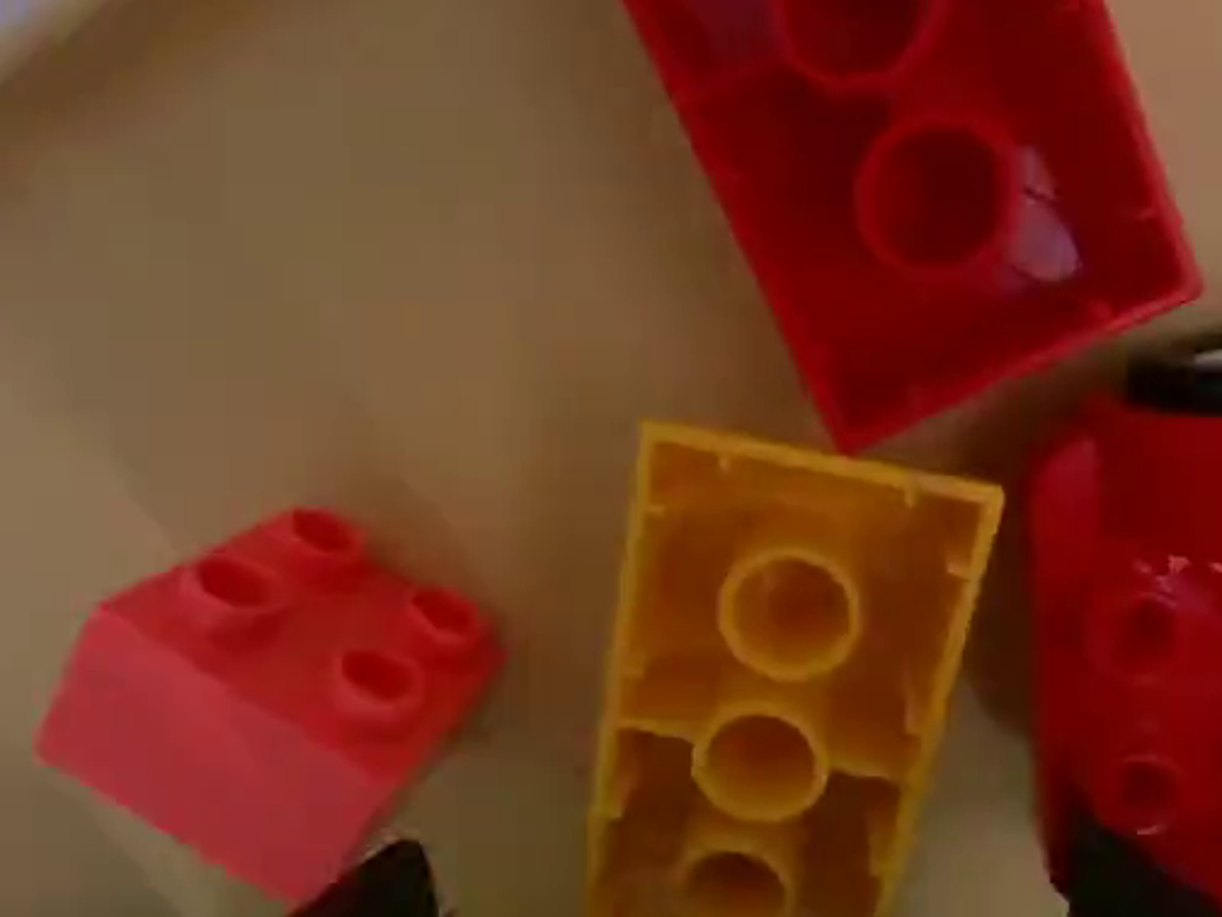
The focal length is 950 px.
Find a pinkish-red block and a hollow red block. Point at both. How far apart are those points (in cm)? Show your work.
Pinkish-red block: at (272, 692), depth ~ 8.8 cm
Hollow red block: at (937, 183), depth ~ 7.5 cm
Difference across the image ~ 7.3 cm
Depth difference = 8.8 - 7.5 = 1.3 cm
Total distance = sqrt(difference across the image**2 + depth difference**2) = sqrt(7.3**2 + 1.3**2) = 7.4 cm
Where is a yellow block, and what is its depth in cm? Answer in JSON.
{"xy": [791, 619], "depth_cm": 9.1}
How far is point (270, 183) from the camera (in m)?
0.101
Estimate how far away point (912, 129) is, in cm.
7.3
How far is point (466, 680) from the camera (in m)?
0.106
